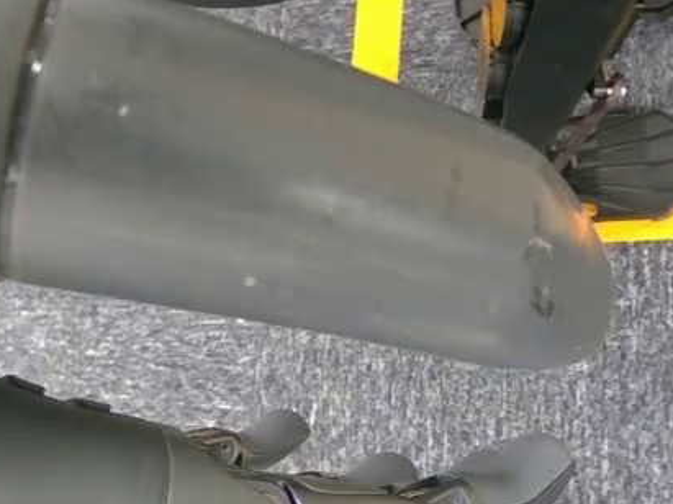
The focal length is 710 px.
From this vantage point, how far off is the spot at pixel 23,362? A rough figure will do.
128 cm or so.
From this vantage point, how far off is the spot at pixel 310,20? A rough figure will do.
108 cm or so.
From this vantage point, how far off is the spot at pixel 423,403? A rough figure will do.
84 cm or so.
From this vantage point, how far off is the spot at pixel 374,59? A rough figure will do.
100 cm or so.
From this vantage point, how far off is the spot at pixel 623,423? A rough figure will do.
71 cm or so.
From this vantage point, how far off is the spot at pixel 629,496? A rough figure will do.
69 cm or so.
